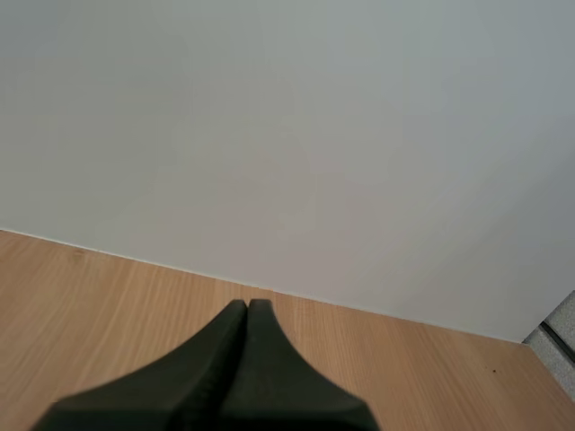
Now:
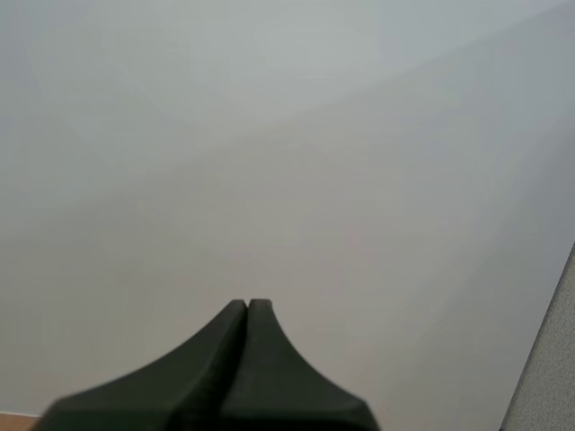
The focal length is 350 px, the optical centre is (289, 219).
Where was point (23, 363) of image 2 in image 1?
[45, 188]
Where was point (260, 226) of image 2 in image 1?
[332, 40]
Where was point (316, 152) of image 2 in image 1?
out of view
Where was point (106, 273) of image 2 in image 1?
[129, 86]
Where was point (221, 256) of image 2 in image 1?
[275, 78]
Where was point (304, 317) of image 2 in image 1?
[366, 173]
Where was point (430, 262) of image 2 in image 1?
[540, 122]
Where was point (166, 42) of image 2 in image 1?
out of view
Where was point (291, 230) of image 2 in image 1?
[371, 51]
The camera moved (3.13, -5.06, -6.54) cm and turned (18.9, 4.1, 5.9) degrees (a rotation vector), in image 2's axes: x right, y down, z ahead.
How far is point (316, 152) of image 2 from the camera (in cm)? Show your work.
Same point in image 1: out of view, so can't triangulate
Depth ≈ 33.3 cm
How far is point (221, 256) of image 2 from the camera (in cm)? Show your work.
Same point in image 1: (275, 78)
Lens distortion: small
With the camera's turn undone = (275, 78) rotated by (-18.9, -4.1, -5.9) degrees = (244, 203)
Parallax in y = 203 - 256 = -53 px
Pixels from centre = 203 - 219 = -16 px
Depth = (focal length × move down - pixels from centre × move ahead) / parallax = (350 × (-5.06) - (-16) × (-6.54)) / (-53) = (-1771 - 104.64) / (-53) = -1875.64 / (-53) = 35.4 cm
